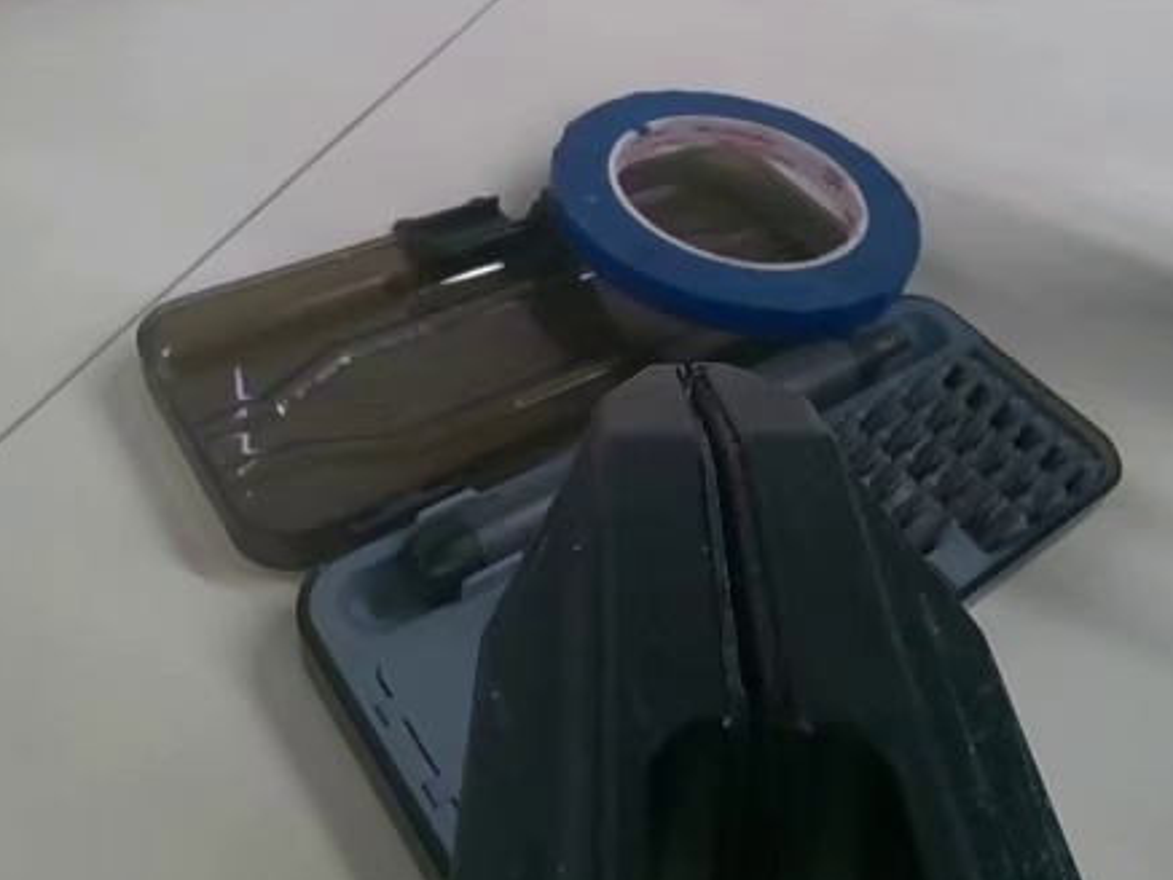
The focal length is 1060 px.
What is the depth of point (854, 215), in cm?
32.0
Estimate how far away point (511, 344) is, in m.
0.285
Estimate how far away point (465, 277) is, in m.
0.302
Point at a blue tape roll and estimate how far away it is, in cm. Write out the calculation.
Position in the image: (833, 293)
Edge pixels: (552, 168), (917, 260)
Span in pixels = √((917 - 552)² + (260 - 168)²) = 376 px
True span ≈ 10.8 cm
Depth = focal length × true span / span in pixels = 1060 × 10.8 / 376 = 30.4 cm
